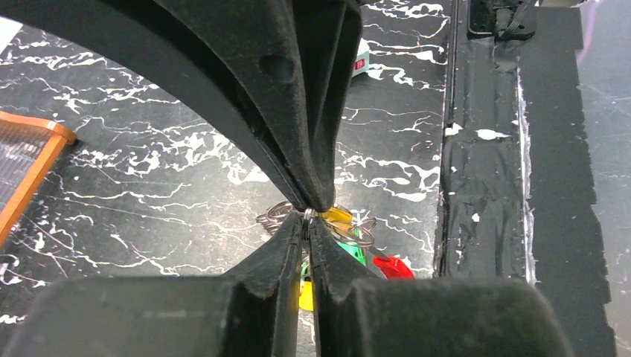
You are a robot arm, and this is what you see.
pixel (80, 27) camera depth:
2.4in.
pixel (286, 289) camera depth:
2.6in.
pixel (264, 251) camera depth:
3.8in.
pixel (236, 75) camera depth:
3.0in.
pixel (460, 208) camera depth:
11.6in.
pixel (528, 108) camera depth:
12.6in.
